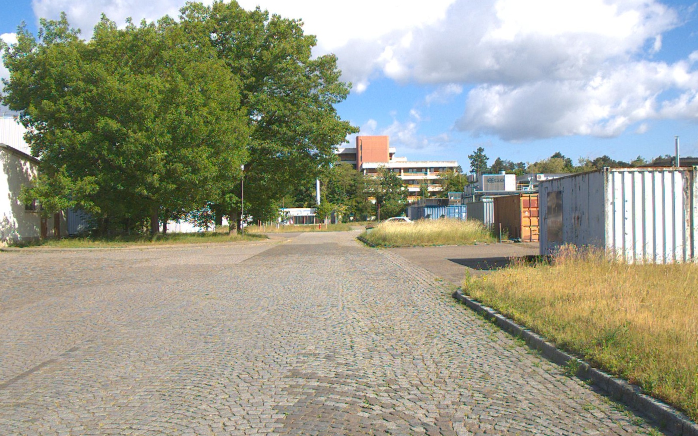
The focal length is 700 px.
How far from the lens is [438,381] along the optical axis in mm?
6761

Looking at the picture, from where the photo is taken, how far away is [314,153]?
53.6 m

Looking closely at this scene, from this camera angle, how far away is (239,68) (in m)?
50.9

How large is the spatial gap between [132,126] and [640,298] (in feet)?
129

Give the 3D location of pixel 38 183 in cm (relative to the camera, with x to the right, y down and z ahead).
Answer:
(-1965, -208, 4393)

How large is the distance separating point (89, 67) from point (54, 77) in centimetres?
234

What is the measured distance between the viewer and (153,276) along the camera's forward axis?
19813 mm

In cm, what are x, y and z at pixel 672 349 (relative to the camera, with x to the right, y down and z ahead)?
(309, 120, 670)

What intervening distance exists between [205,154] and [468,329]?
104 ft

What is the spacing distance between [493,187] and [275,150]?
28504mm

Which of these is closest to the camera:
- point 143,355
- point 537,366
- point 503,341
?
point 537,366

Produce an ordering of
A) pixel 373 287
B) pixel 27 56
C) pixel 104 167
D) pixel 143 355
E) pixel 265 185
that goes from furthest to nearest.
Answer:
pixel 265 185 → pixel 104 167 → pixel 27 56 → pixel 373 287 → pixel 143 355

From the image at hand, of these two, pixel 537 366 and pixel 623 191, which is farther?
pixel 623 191

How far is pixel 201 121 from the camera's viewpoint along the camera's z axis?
1530 inches

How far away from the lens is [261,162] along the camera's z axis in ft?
172

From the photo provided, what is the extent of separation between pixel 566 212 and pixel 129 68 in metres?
27.8

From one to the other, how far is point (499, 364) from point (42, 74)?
36.2 metres

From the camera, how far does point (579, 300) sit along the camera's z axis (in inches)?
389

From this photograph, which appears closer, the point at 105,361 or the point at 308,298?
the point at 105,361

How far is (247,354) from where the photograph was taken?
8.01 m

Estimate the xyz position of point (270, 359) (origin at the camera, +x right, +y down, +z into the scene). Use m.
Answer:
(-0.86, 1.47, 7.59)

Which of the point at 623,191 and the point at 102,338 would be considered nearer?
the point at 102,338

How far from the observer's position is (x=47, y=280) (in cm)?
1889
